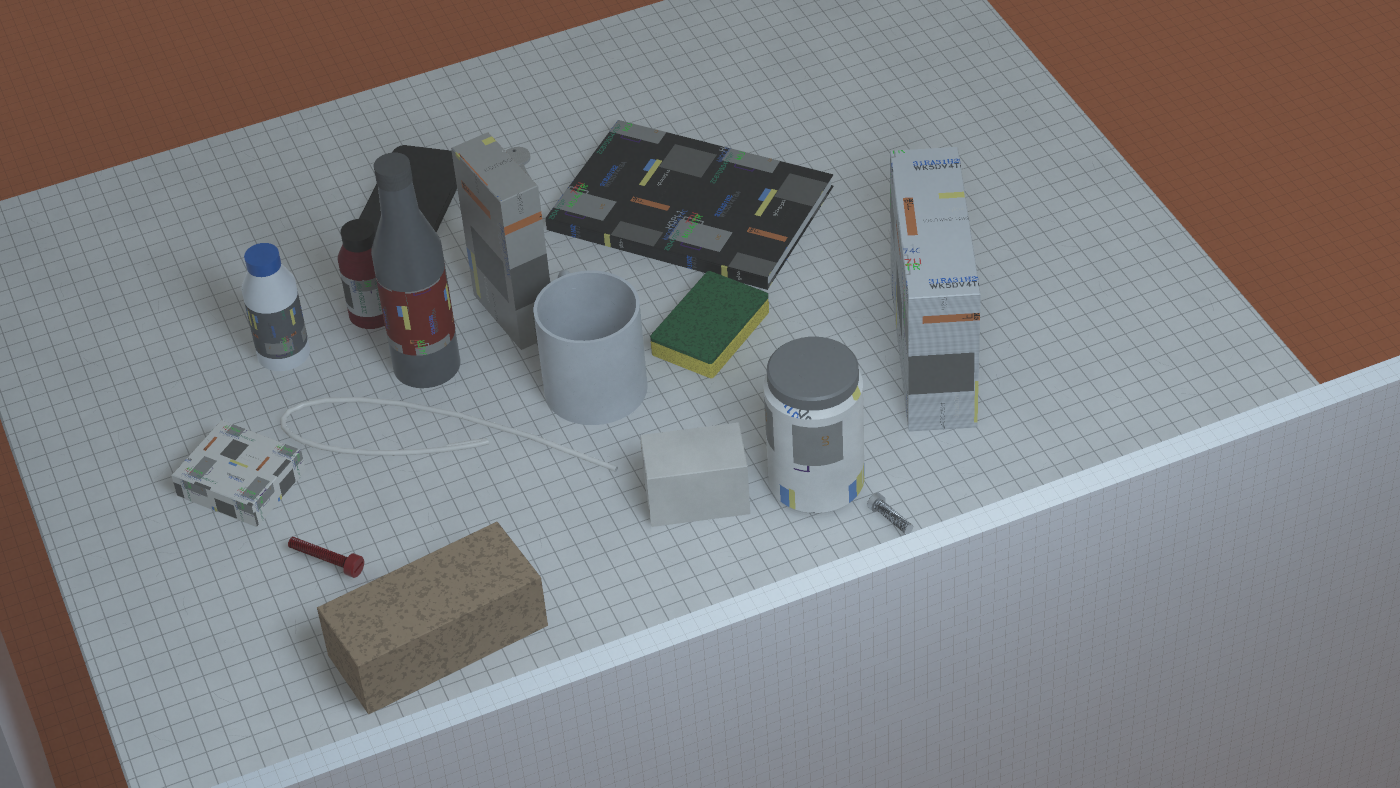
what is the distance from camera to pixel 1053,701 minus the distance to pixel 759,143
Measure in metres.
-0.64
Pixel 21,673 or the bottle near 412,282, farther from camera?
pixel 21,673
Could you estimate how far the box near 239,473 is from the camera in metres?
2.28
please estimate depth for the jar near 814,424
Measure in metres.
2.17
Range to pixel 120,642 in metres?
2.19
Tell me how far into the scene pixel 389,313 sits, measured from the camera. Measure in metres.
2.32
